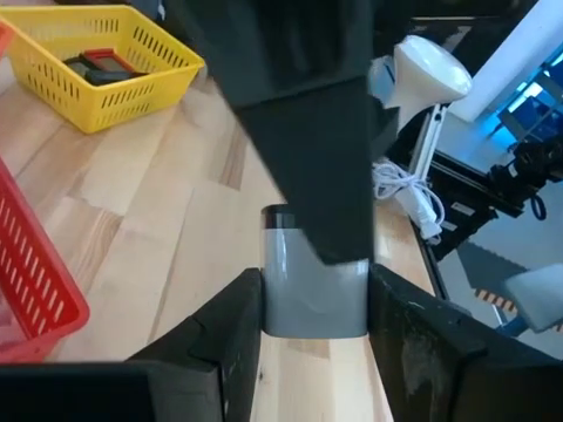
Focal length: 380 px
Which one's further back, the spot at pixel (435,251) or the spot at pixel (409,192)?
the spot at pixel (435,251)

Which one is more in the foreground, the spot at pixel (323,143) or the spot at pixel (480,239)?
the spot at pixel (323,143)

Estimate how far from the lens the spot at pixel (255,36) is.
0.077 m

From this vantage point, how far off is the spot at pixel (293,312)?
0.095 m

Give the depth of the spot at pixel (391,381) relative to the camera.
0.085 m

Distance, the spot at pixel (323,143) to the spot at pixel (293,312)?
0.043 m

